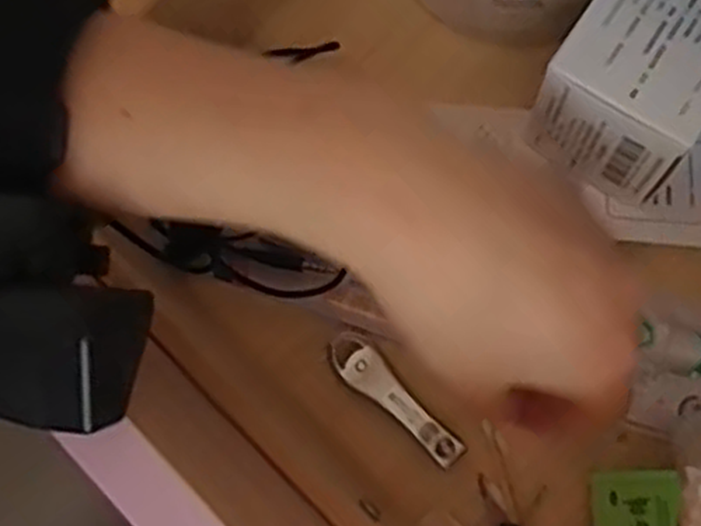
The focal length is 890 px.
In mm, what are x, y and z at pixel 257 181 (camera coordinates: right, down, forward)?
(-22, -19, 210)

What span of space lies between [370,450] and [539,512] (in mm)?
65

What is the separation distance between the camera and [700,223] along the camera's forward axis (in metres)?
0.325

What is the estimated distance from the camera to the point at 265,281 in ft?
1.160

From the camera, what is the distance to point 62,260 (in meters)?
0.191

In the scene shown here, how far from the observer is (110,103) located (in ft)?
0.645

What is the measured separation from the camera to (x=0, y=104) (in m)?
0.188

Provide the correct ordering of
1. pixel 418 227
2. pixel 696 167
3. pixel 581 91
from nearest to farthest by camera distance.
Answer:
1. pixel 418 227
2. pixel 581 91
3. pixel 696 167

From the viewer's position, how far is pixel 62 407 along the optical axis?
0.189m

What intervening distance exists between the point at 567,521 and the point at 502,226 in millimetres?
160

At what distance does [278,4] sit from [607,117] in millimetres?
165

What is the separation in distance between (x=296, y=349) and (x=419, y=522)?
0.077 meters

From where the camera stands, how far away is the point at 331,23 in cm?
40.0

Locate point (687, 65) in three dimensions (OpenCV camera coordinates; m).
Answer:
(0.108, -0.063, 0.274)

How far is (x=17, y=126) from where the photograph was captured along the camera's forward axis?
0.189 meters

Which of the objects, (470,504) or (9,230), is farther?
(470,504)

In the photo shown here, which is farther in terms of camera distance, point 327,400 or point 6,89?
point 327,400

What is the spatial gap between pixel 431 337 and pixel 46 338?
9.3 cm

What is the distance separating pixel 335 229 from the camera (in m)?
0.213

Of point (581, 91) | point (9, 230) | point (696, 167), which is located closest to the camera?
point (9, 230)

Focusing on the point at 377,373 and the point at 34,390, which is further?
the point at 377,373

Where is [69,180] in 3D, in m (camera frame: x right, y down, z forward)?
(-0.062, -0.019, 0.200)

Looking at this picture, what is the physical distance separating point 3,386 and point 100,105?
61 mm
